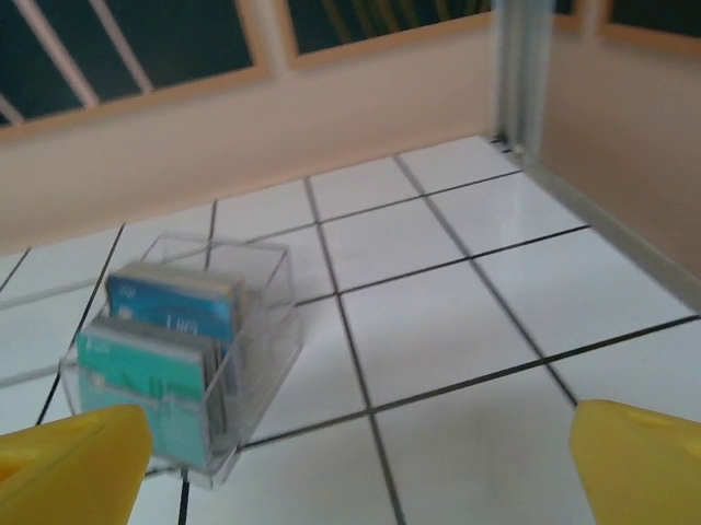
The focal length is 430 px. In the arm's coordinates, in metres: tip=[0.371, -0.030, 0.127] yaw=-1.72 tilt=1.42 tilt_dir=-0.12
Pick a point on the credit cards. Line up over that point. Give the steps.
Credit cards: at (153, 366)
Going straight down, the gripper lands: below the image
Error right in the image ≈ -0.114 m
Error up in the image ≈ 0.091 m
Image right, in the arm's axes = (cos(yaw), sin(yaw)) = (cos(-1.72), sin(-1.72)) = (-0.149, -0.989)
Image up, in the arm's axes = (-sin(yaw), cos(yaw)) = (0.989, -0.149)
Move = error right × image right + error up × image up = -0.114 × (-0.149, -0.989) + 0.091 × (0.989, -0.149) = (0.107, 0.099) m
Target = tip + move = (0.371, -0.030) + (0.107, 0.099) = (0.478, 0.069) m
Length of the move = √(0.107² + 0.099²) = 0.146 m
Lined up before the move (within 0.02 m)? 0.146 ≥ 0.02, so no
